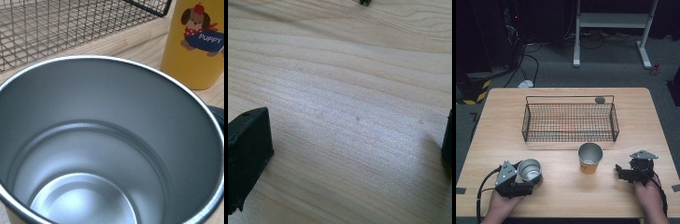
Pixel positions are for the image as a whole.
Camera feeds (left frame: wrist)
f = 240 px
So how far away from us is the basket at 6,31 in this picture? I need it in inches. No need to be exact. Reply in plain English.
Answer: Relative to the camera, the basket at 6,31 sits at a depth of 11 in.
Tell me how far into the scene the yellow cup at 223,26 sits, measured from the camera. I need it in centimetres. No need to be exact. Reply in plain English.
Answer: In camera coordinates, the yellow cup at 223,26 has a depth of 21 cm.
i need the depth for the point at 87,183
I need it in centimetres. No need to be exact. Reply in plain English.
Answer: From where the picture was taken, the point at 87,183 is about 12 cm away.
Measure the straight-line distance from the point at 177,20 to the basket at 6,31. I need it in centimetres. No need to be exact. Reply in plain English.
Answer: distance from the point at 177,20 to the basket at 6,31 is roughly 20 cm
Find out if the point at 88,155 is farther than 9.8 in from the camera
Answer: No
